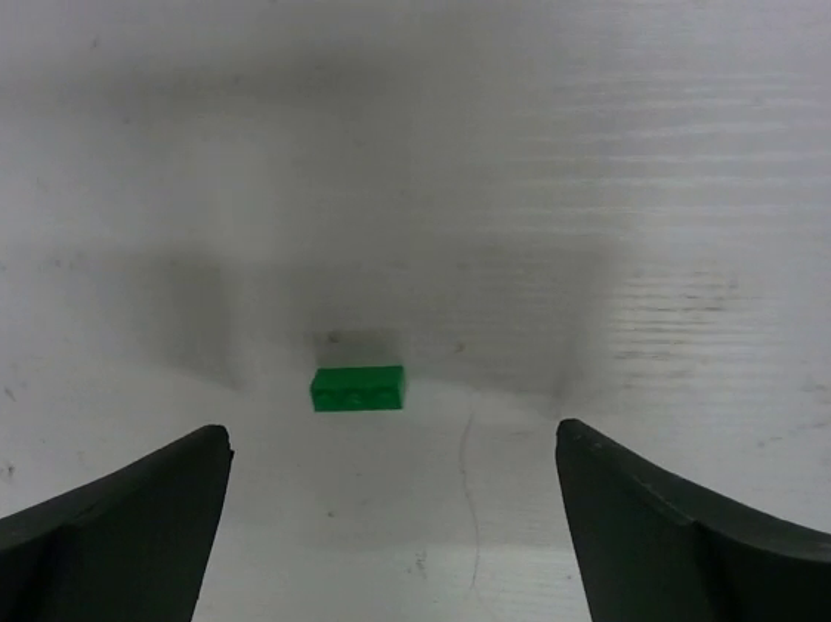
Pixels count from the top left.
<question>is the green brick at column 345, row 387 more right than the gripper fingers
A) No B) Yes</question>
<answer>A) No</answer>
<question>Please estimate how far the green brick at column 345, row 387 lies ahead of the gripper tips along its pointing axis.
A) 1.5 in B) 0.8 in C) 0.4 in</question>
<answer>C) 0.4 in</answer>
